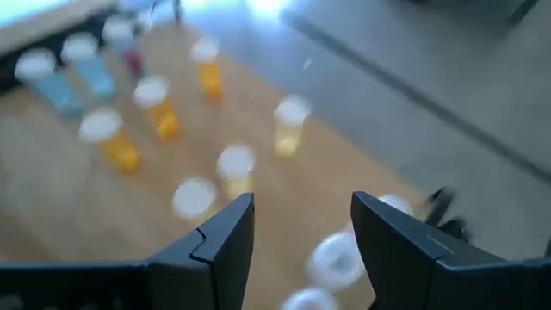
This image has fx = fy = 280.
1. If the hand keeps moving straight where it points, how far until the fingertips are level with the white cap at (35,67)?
Around 158 mm forward.
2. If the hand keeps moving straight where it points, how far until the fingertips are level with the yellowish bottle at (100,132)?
Around 111 mm forward.
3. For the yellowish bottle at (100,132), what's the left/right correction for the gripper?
151 mm to the left.
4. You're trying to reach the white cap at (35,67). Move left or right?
Left.
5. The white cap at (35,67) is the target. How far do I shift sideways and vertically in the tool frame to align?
Go 227 mm to the left and 43 mm up.
